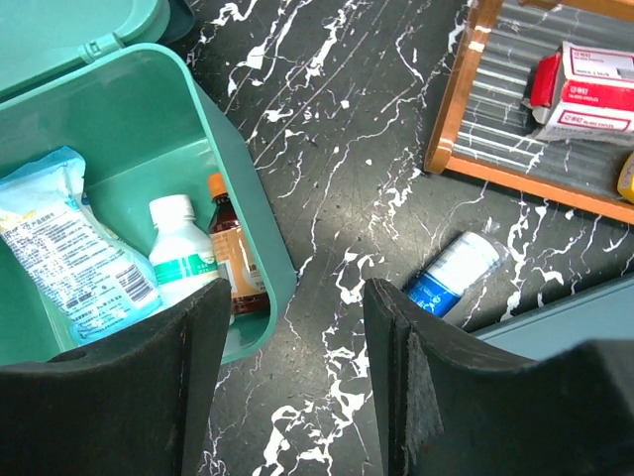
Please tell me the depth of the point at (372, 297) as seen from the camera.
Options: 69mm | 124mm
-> 124mm
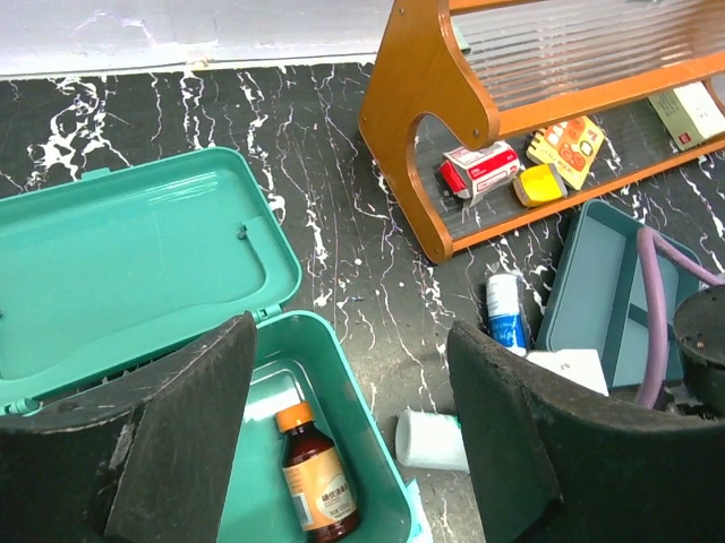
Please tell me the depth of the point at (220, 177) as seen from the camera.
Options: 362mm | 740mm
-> 362mm
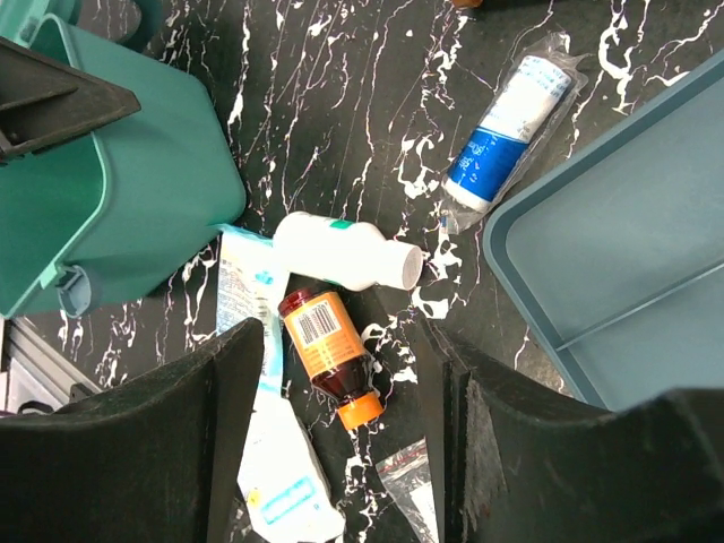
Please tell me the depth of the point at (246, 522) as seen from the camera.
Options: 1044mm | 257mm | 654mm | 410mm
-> 410mm
